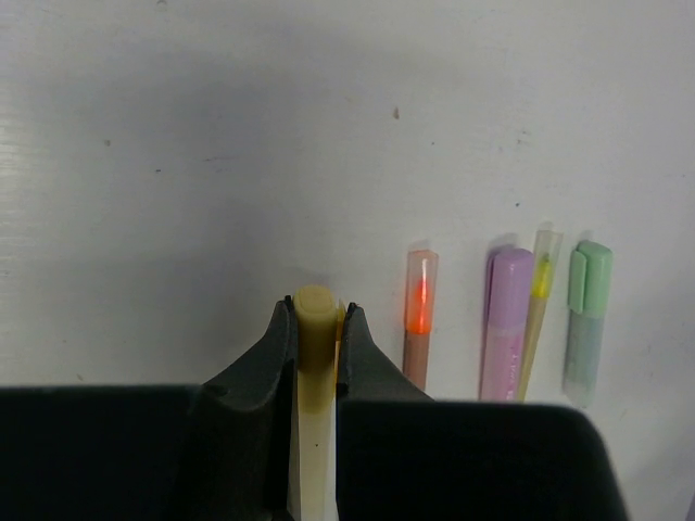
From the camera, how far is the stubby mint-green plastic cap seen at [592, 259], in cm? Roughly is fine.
Roughly 26 cm
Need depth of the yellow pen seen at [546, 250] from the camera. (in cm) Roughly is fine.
Roughly 25 cm
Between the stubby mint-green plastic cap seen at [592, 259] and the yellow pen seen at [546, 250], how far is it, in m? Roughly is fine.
Roughly 0.04 m
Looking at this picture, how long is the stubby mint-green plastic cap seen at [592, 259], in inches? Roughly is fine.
Roughly 2 in
